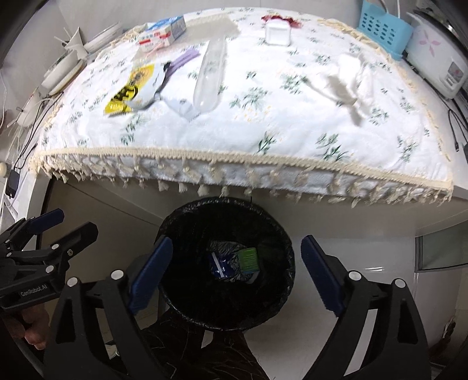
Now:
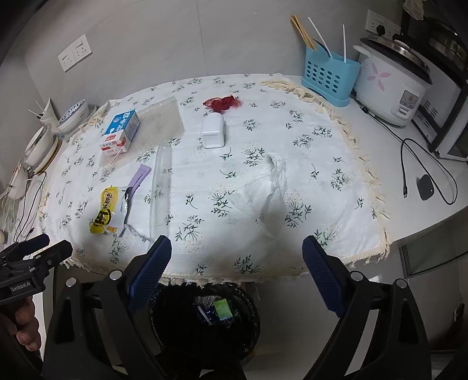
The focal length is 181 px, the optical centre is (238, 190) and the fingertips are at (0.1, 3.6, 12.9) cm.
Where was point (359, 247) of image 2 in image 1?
[434, 172]
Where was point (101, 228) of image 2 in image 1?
[120, 104]
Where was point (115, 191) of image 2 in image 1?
[150, 69]
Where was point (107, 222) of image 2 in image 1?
[131, 98]
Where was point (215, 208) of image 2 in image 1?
[285, 85]
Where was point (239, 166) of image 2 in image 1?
[308, 61]
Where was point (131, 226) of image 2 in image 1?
[164, 98]
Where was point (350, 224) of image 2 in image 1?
[424, 145]
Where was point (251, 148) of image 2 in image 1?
[319, 53]
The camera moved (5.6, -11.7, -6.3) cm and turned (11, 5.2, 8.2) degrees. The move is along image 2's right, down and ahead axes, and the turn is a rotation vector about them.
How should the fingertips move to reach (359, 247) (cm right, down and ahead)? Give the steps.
Same point in image 1: (434, 172)
Lens distortion: too large to triangulate
Estimated depth: about 21.4 cm
Right of the camera: about 18.0 cm
Down from the camera: about 8.5 cm
Offset = (right, down, depth) - fingertips = (18.0, 8.5, 21.4) - (0.1, 3.6, 12.9) = (17.9, 4.9, 8.5) cm
Between the fingers? no
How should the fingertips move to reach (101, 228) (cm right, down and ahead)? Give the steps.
Same point in image 1: (120, 104)
Lens distortion: too large to triangulate
Estimated depth: about 23.9 cm
Right of the camera: about -23.5 cm
Down from the camera: about 6.5 cm
Offset = (right, down, depth) - fingertips = (-23.5, 6.5, 23.9) - (0.1, 3.6, 12.9) = (-23.6, 2.9, 11.0) cm
Between the fingers? no
